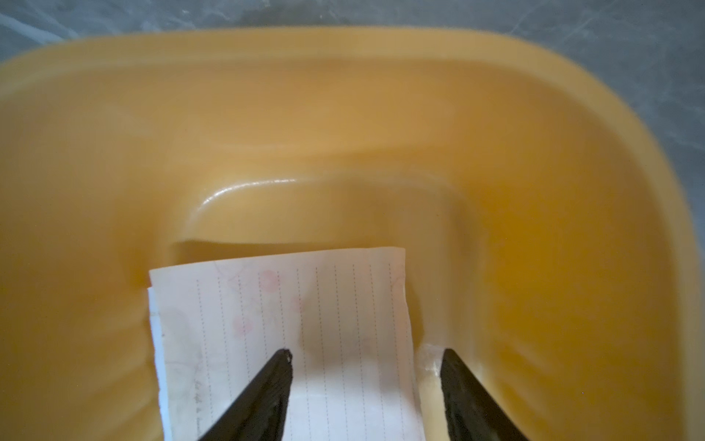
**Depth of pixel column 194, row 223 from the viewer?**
0.104m

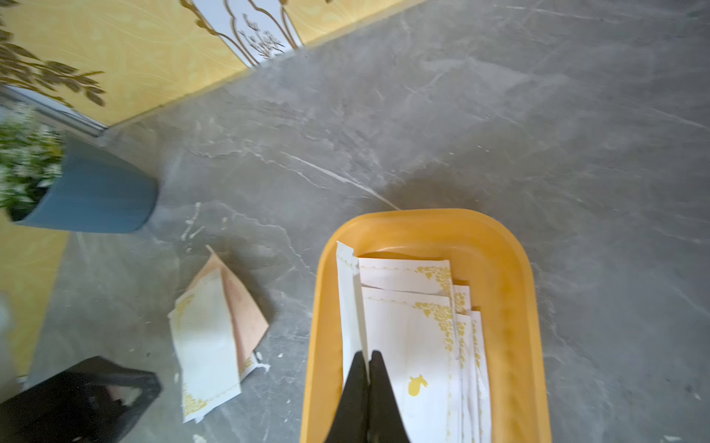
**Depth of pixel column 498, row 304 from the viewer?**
0.216m

